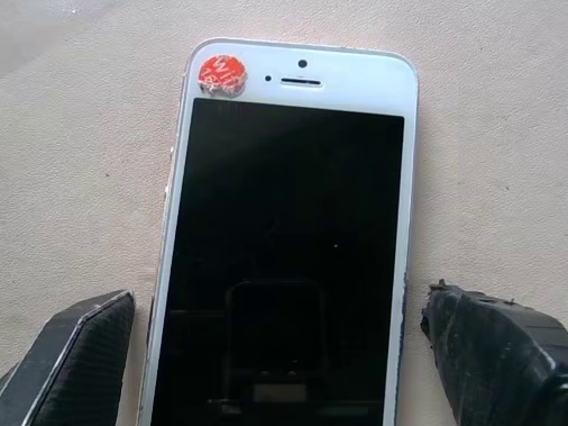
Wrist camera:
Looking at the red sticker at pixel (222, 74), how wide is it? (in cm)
1.1 centimeters
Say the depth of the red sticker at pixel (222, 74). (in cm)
10.4 centimeters
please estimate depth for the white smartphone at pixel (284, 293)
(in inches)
3.8 inches
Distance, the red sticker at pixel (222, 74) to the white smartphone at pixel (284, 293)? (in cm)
5.4 centimeters
